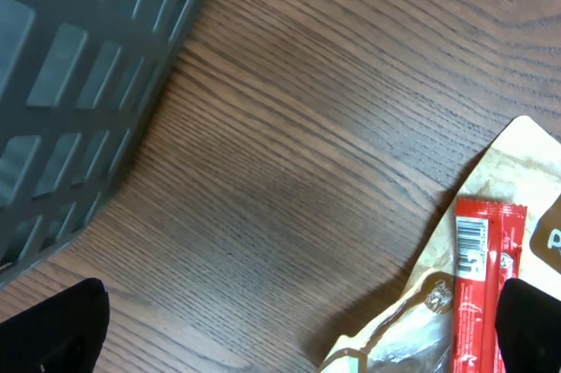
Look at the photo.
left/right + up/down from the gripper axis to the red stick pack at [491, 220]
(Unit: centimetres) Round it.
You'd move 10 centimetres right and 4 centimetres down.
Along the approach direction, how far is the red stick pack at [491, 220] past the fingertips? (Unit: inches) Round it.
Roughly 4 inches.
